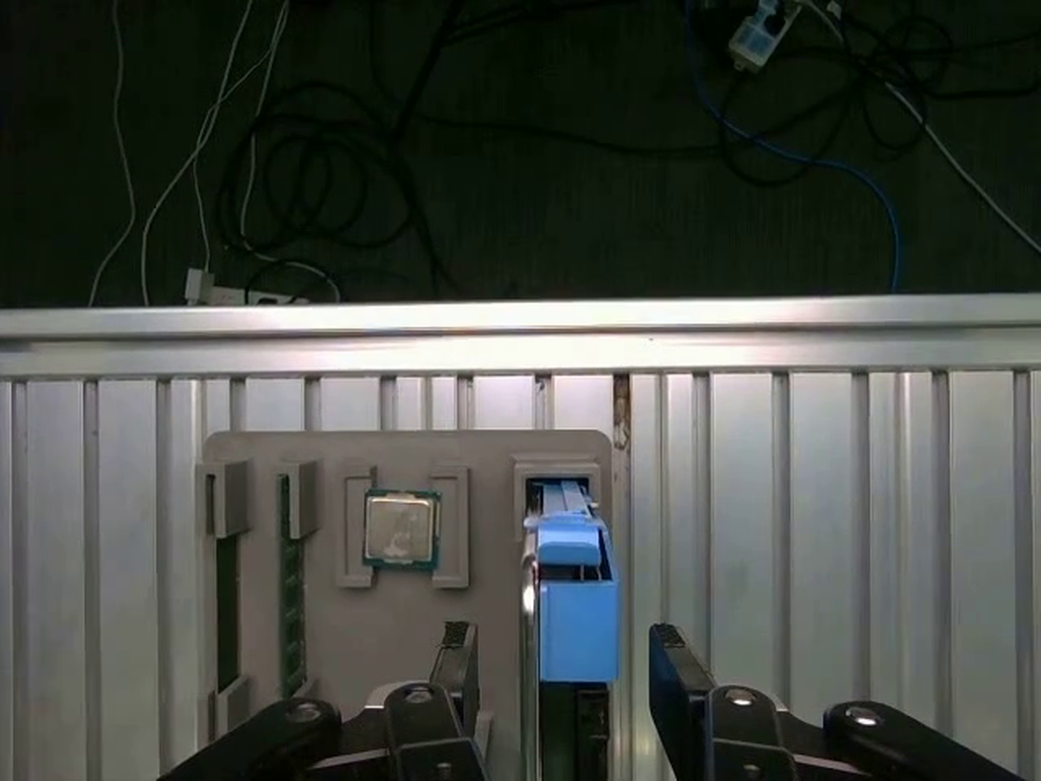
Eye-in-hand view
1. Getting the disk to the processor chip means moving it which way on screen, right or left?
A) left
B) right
A) left
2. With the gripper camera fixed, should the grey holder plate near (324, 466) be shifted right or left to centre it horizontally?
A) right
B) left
A) right
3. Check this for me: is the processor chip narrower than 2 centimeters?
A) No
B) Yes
A) No
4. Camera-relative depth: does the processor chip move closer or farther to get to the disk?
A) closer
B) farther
A) closer
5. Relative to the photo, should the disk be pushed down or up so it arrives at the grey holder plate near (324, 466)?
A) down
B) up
B) up
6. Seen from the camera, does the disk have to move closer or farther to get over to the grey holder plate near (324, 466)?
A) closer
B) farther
B) farther
